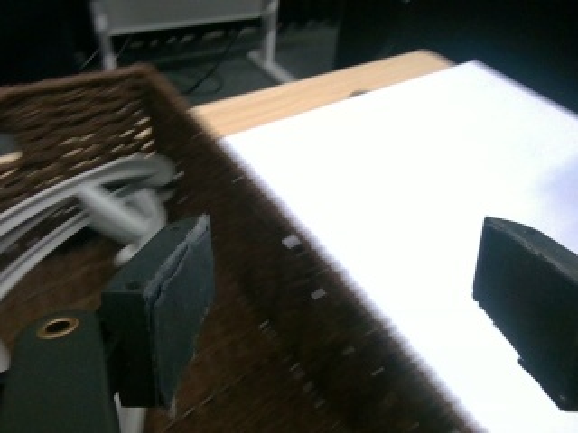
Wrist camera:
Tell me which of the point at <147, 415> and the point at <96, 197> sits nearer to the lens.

point at <147, 415>

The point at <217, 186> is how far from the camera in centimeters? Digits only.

24.8

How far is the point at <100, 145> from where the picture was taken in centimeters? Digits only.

29.8

